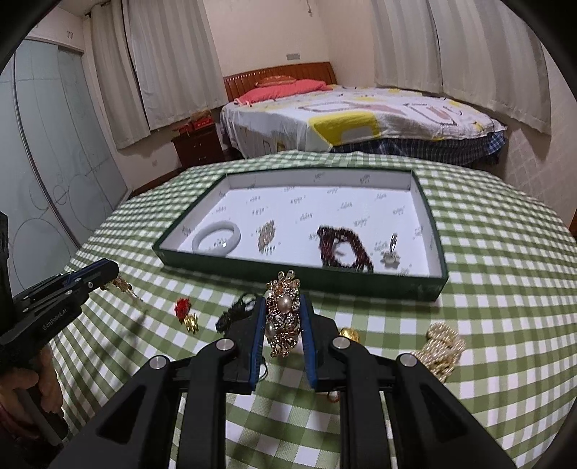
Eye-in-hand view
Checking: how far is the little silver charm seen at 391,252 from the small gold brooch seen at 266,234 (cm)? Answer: Straight line: 14.7 cm.
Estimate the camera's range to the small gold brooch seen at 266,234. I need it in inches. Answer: I'd estimate 10.6 in.
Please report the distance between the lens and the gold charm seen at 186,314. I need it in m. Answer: 0.207 m from the camera.
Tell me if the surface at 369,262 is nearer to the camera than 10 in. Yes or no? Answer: yes
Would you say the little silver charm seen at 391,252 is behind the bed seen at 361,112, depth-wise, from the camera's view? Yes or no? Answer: no
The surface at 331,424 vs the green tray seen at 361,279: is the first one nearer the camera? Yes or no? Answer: yes
